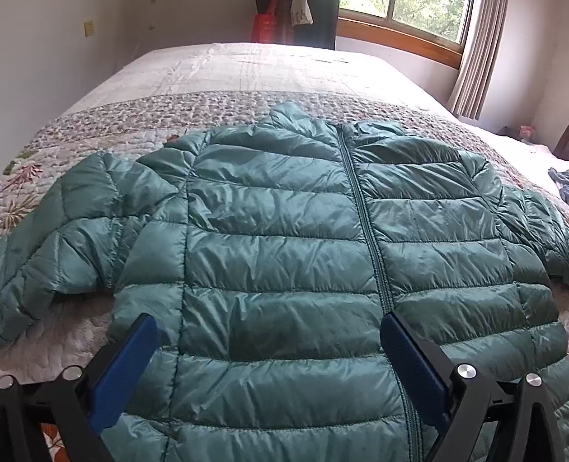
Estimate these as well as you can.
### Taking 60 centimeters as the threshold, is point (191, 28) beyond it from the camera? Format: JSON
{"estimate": true}

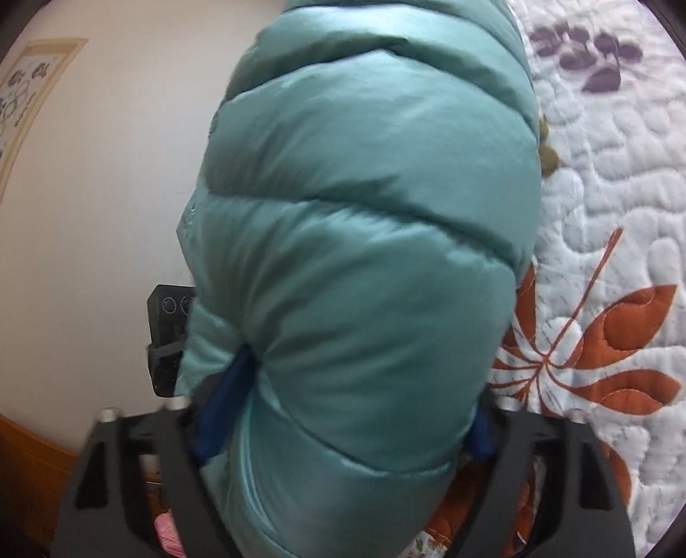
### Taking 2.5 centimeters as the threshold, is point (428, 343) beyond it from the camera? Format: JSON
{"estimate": true}

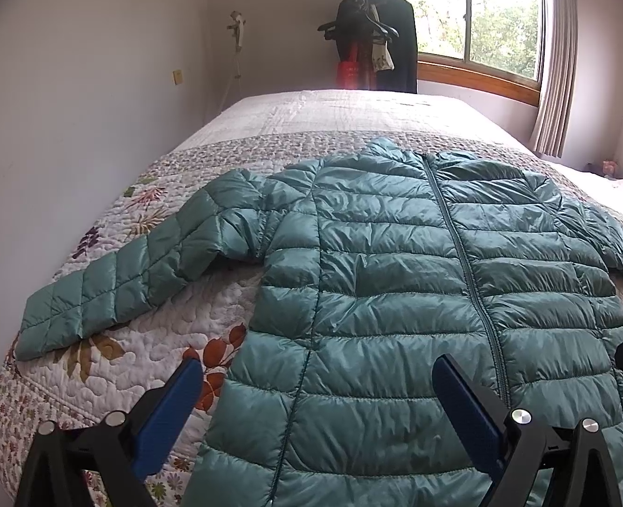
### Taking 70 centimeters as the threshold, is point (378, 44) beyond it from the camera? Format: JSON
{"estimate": true}

